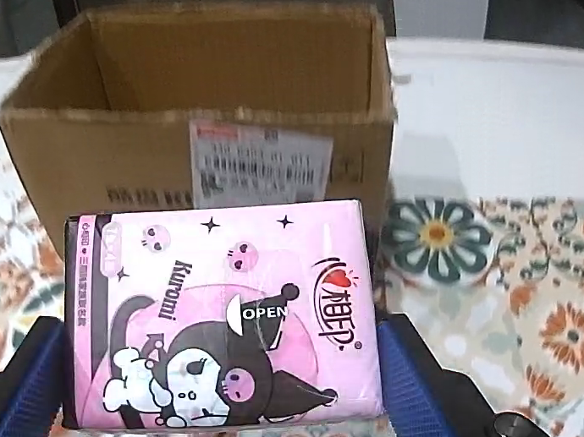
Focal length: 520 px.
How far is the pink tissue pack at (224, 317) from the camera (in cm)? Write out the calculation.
True size ≈ 7.0 cm
Endpoints: (65, 327), (373, 309)
Apparent size = √((373 - 65)² + (327 - 309)²) = 309 px
Distance from the camera = focal length × true size / apparent size = 520 × 7.0 / 309 = 11.8 cm
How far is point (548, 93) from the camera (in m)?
0.506
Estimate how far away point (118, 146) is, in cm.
28.8
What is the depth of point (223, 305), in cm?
11.4
